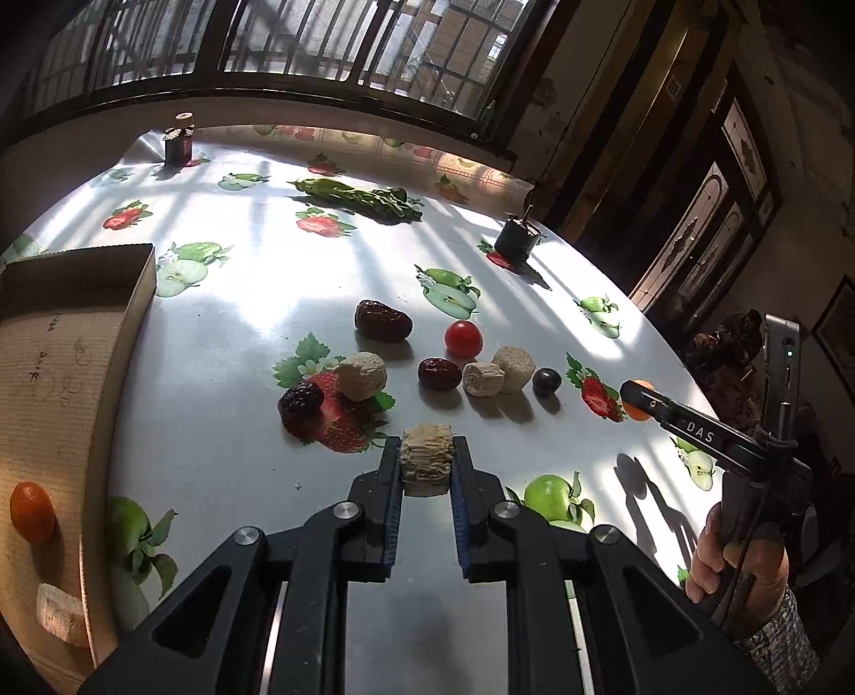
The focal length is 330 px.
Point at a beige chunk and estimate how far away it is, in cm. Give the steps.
Pixel: (518, 365)
Opposite edges: (509, 346), (521, 389)
Apparent span = √((521 − 509)² + (389 − 346)²) = 45 px
Real span ≈ 3.5 cm
Distance = focal length × real span ÷ apparent span = 330 × 3.5 ÷ 45 = 25.7 cm
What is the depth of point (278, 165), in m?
0.474
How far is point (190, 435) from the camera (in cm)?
14.4
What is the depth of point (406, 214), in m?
0.441
